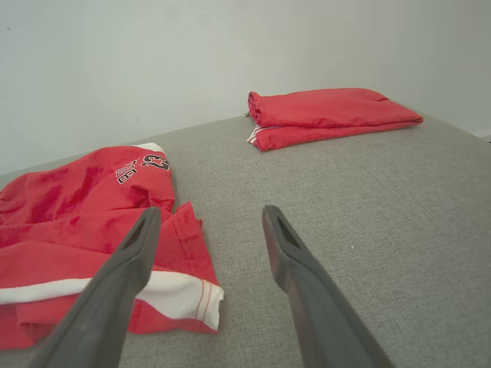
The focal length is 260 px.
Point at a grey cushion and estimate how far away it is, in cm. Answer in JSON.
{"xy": [418, 209], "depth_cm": 21.7}
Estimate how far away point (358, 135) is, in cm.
32.5
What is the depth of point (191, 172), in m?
0.325
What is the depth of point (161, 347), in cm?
17.4
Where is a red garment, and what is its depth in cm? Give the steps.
Position in the image: (304, 116)
Edges: (254, 121), (420, 115)
Apparent span = √((420 - 254)² + (121 - 115)²) = 166 px
True span ≈ 21.2 cm
Depth = focal length × true span / apparent span = 260 × 21.2 / 166 = 33.2 cm
